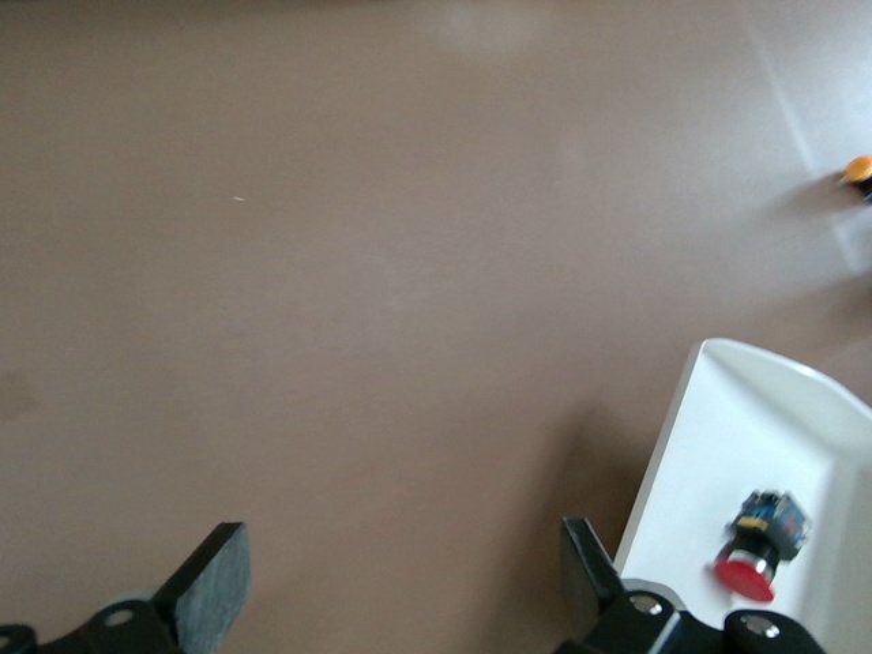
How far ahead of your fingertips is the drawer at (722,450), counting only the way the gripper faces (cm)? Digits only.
24.5
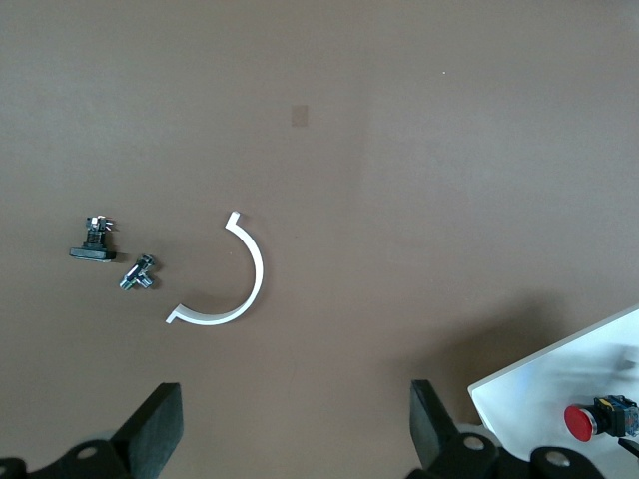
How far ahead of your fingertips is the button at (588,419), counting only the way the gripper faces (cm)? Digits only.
26.7
